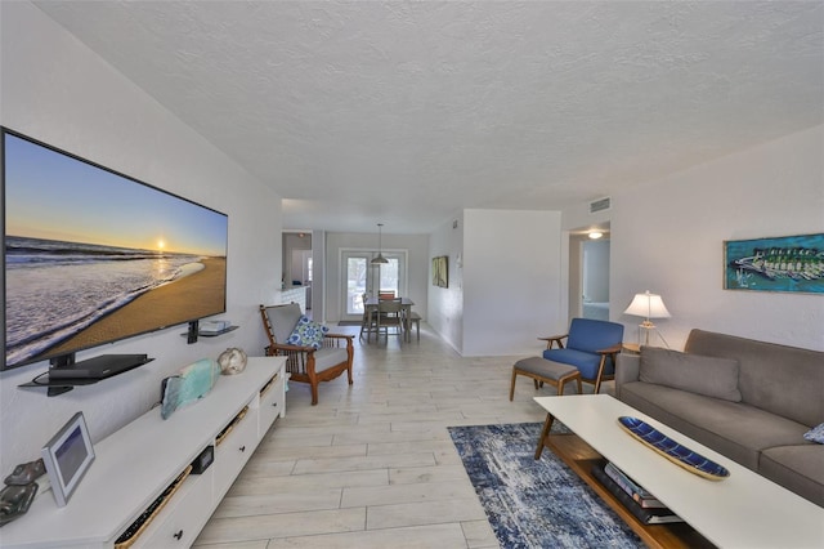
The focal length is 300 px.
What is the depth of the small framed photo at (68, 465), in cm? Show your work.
Endpoints: (81, 412), (59, 507)
Actual size ≈ 35.4 cm
Size in pixels = sqrt((81 - 59)^2 + (507 - 412)^2) = 98 px
Distance from the camera = focal length * actual size / size in pixels = 300 * 35.4 / 98 = 108.4 cm
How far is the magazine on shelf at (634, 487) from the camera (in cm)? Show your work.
Endpoints: (607, 462), (665, 509)
Actual size ≈ 39.0 cm
Size in pixels = sqrt((665 - 607)^2 + (509 - 462)^2) = 75 px
Distance from the camera = focal length * actual size / size in pixels = 300 * 39.0 / 75 = 156.0 cm
